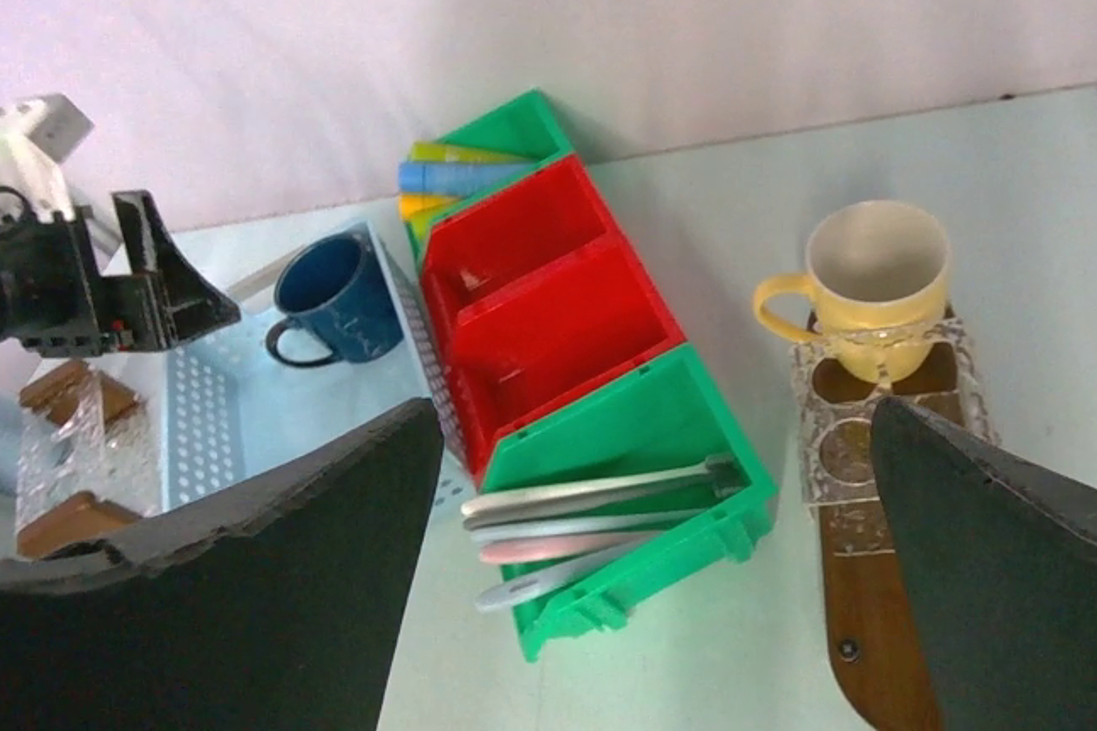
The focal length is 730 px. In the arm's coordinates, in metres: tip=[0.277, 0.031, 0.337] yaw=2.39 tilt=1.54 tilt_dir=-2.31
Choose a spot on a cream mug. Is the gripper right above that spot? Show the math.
Cream mug: pixel (872, 282)
Going straight down, the gripper lands at: (838, 703)
Gap right in the image ≈ 0.062 m
Gap up in the image ≈ 0.221 m
Image right, in the arm's axes = (cos(yaw), sin(yaw)) = (cos(2.39), sin(2.39)) = (-0.731, 0.683)
Image up, in the arm's axes = (-sin(yaw), cos(yaw)) = (-0.683, -0.731)
Move = gap right * image right + gap up * image up = 0.062 * (-0.731, 0.683) + 0.221 * (-0.683, -0.731) = (-0.196, -0.119) m
Goal = tip + move = (0.277, 0.031) + (-0.196, -0.119) = (0.081, -0.088) m
Distance to move = sqrt((-0.196)^2 + (-0.119)^2) = 0.229 m
Lined up (within 0.02 m)? 0.229 >= 0.02, so no
